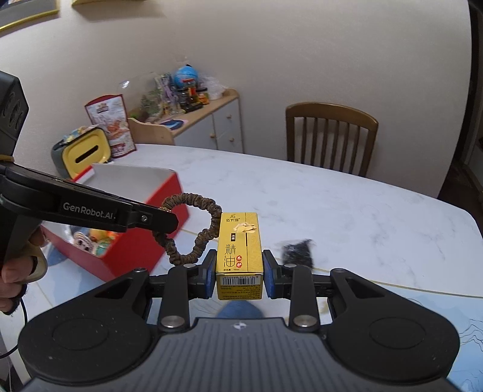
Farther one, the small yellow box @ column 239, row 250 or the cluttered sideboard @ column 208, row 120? The cluttered sideboard.
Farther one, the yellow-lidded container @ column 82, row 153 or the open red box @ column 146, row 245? The yellow-lidded container.
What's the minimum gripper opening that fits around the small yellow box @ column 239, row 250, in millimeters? roughly 27 mm
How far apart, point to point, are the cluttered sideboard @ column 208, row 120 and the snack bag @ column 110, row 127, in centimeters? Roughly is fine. Just about 43 cm.
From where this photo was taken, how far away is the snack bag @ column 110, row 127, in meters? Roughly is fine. It's about 0.66 m away.
